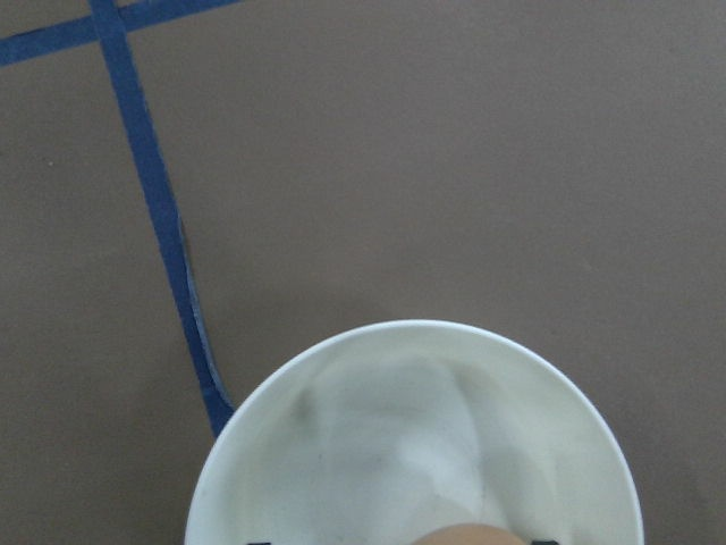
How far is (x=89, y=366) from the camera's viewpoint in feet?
0.60

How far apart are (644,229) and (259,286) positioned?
0.14 m

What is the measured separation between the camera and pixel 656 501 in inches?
7.56

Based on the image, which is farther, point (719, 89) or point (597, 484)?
point (719, 89)

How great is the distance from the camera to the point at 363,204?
19.2 cm

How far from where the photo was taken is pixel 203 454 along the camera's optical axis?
183mm

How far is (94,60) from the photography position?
190 millimetres

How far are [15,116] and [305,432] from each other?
0.15m

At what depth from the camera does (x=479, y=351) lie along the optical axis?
0.17m

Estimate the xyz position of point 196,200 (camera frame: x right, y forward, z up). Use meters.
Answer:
(-0.059, 0.188, 0.027)

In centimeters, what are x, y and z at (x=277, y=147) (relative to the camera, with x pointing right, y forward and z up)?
(-3.1, 19.2, 4.7)

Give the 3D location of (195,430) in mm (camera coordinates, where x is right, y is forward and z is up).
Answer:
(-58, 183, -54)

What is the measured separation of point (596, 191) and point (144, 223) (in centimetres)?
16.6

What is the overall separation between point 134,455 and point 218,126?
0.391ft

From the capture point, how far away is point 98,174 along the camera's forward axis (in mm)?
187

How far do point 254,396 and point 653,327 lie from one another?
14.7 centimetres

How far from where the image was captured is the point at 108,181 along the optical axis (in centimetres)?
18.7

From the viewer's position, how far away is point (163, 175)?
188 mm

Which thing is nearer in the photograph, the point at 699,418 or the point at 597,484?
the point at 597,484

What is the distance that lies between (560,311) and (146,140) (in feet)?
0.53

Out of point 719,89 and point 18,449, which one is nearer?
point 18,449
